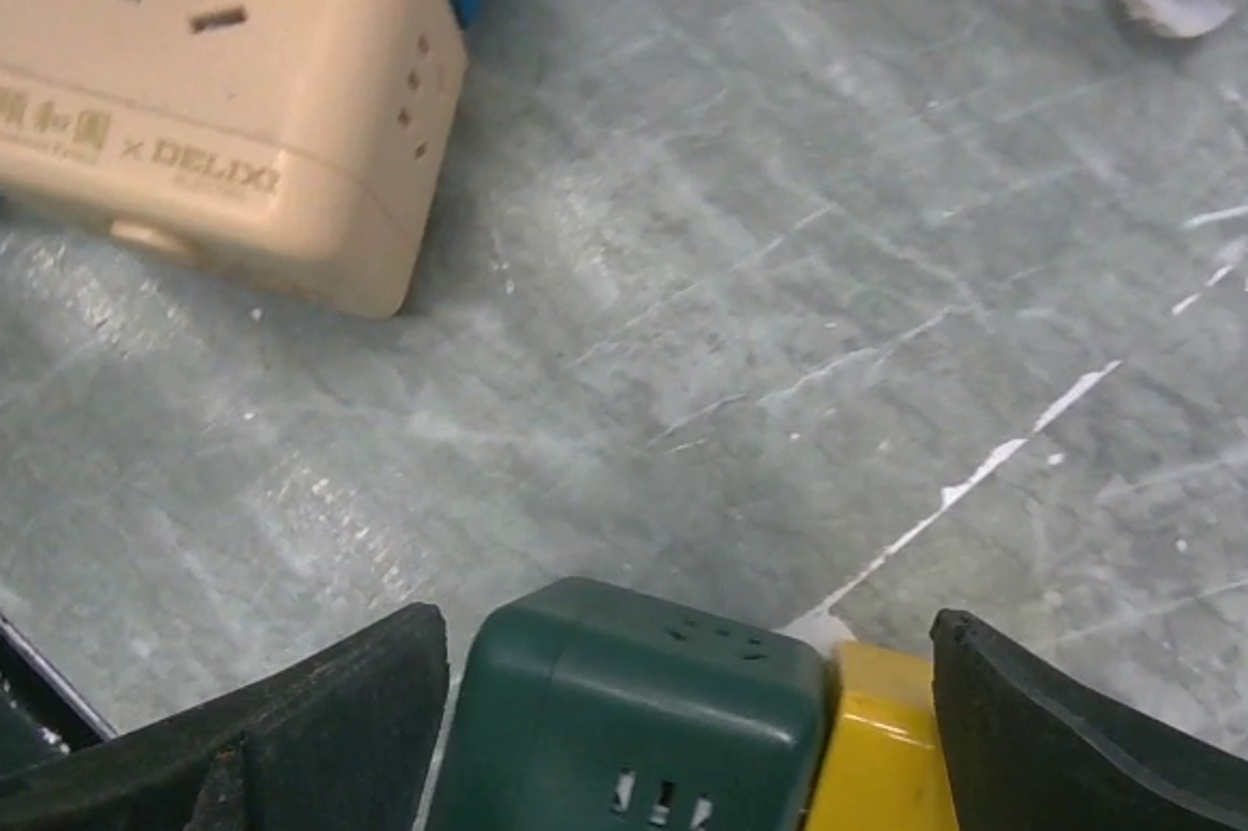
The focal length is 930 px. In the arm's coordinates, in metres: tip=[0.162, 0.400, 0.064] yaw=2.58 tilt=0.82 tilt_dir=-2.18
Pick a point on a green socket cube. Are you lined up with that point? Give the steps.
Green socket cube: pixel (645, 707)
Where the gripper would land if lowered straight down: (684, 613)
Error right in the picture ≈ -0.006 m
Error up in the picture ≈ -0.011 m
Picture right, in the arm's axes = (cos(yaw), sin(yaw)) = (cos(2.58), sin(2.58)) = (-0.846, 0.533)
Picture up, in the arm's axes = (-sin(yaw), cos(yaw)) = (-0.533, -0.846)
Move = error right × picture right + error up × picture up = -0.006 × (-0.846, 0.533) + (-0.011) × (-0.533, -0.846) = (0.011, 0.006) m
Target = tip + move = (0.162, 0.400) + (0.011, 0.006) = (0.173, 0.406) m
Length of the move = √(0.011² + 0.006²) = 0.013 m
Lined up (within 0.02 m)? 0.013 < 0.02, so yes
